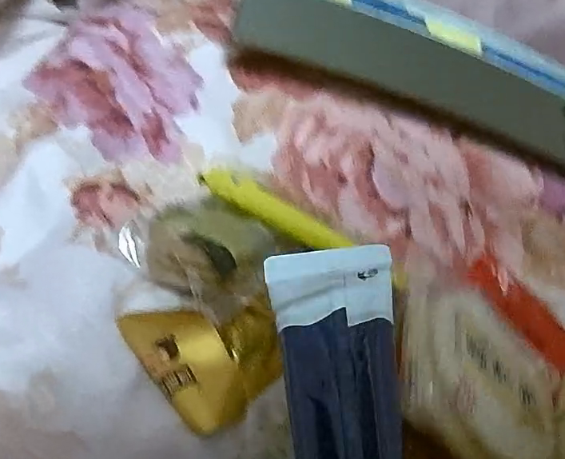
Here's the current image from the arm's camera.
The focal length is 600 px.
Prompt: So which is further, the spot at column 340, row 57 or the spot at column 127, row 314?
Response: spot at column 340, row 57

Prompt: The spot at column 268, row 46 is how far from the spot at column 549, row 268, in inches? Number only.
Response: 7.8

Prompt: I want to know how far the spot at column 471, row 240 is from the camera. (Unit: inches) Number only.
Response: 12.6

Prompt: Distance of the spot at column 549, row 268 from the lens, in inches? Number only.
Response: 12.7

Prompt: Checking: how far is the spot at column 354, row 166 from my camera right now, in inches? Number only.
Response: 12.6

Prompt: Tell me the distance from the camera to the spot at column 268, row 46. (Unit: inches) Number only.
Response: 11.6

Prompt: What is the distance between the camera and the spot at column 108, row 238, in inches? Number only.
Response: 10.3

